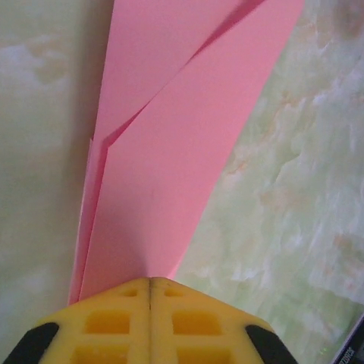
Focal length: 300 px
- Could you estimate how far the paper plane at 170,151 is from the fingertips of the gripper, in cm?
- 4 centimetres.
